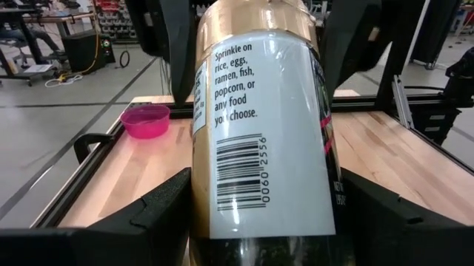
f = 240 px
comparing the pink bowl at x=145, y=125 and the white label at x=270, y=195, the one that's actually smaller is the white label.
the white label at x=270, y=195 is the destination; in depth from the camera, the pink bowl at x=145, y=125 goes closer
Carrying the white label at x=270, y=195 to the pink bowl at x=145, y=125 means a horizontal move to the left in the frame.
